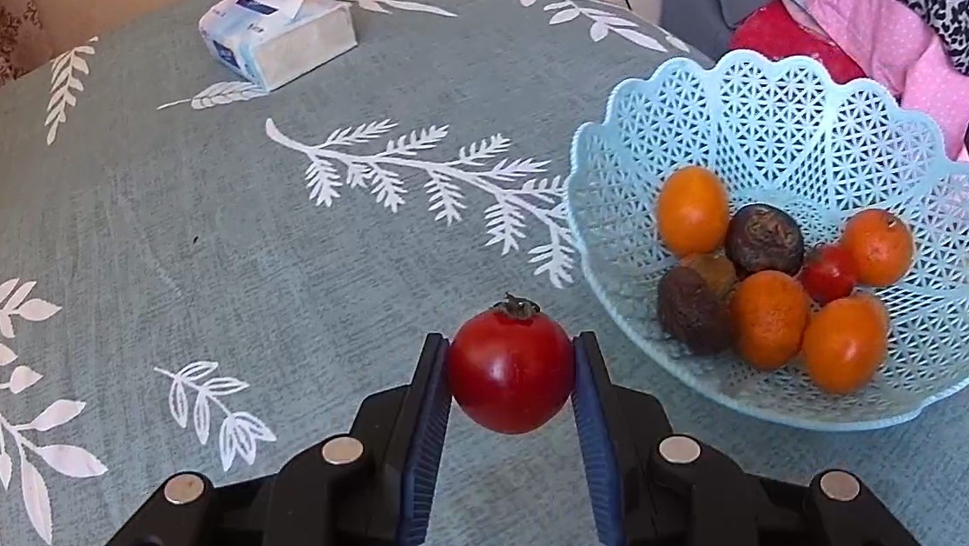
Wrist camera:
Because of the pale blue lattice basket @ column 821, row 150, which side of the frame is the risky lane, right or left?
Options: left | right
right
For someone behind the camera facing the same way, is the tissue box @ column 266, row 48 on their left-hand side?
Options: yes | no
yes
